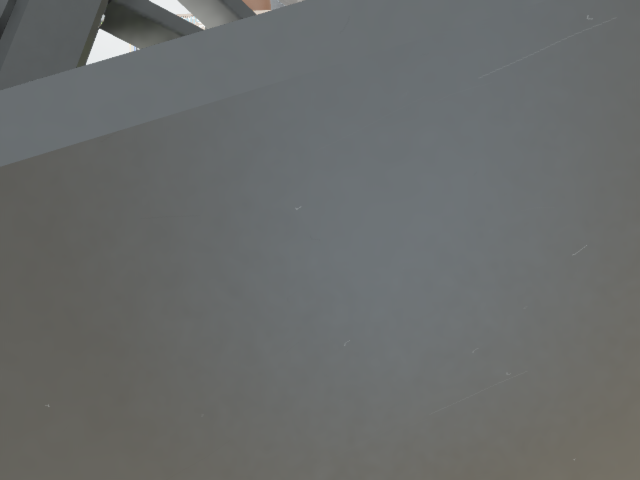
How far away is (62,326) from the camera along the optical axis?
0.429 m

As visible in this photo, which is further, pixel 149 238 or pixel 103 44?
pixel 103 44

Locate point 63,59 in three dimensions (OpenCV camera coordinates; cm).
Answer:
(-8.0, -5.6, 52.1)

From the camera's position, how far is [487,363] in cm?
55.0

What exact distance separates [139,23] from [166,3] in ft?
1.626

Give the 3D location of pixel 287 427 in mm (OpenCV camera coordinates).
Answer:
(-10, 60, 533)

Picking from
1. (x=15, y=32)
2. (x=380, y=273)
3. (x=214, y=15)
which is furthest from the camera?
(x=214, y=15)

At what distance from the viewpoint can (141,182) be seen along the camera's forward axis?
388 millimetres

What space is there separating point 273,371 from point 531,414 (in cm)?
14.2

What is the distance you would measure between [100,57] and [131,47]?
9.8cm

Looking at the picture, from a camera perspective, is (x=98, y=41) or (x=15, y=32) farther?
(x=98, y=41)

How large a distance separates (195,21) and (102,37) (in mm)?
112

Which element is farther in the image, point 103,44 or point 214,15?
point 103,44

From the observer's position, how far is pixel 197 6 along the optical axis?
23.73 inches

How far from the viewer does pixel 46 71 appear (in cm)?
51.5

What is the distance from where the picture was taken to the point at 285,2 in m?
1.054

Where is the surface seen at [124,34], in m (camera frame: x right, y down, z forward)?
(-0.068, -0.072, 0.582)

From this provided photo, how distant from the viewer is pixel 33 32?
20.39 inches

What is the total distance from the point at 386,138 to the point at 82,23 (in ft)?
0.512

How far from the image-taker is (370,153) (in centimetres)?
41.5

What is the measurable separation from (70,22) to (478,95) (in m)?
0.169

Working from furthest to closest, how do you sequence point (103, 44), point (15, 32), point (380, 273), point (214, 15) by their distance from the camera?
point (103, 44) → point (214, 15) → point (15, 32) → point (380, 273)

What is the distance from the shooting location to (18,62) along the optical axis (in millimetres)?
510
